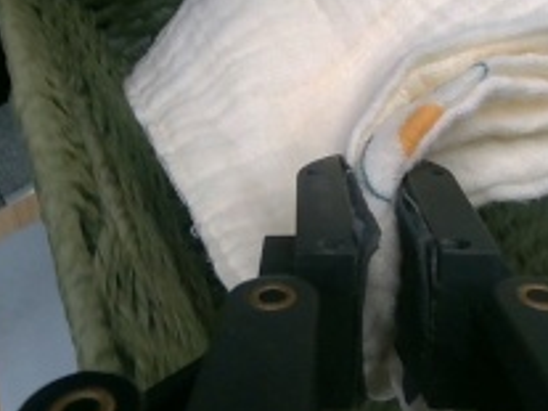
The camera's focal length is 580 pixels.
Depth estimate for the spot at (522, 330), please.
=> 62 millimetres
Estimate how far from the lens the spot at (125, 3) is.
=> 278 millimetres
Taking the spot at (432, 78) as the reference, how far behind it is the spot at (41, 308) in depth?
=> 149 millimetres
Compare the depth of the spot at (514, 300) and the spot at (35, 139); which is closer to the camera?
=> the spot at (514, 300)
Tell me the distance from the camera to the spot at (435, 375).
=> 77 millimetres
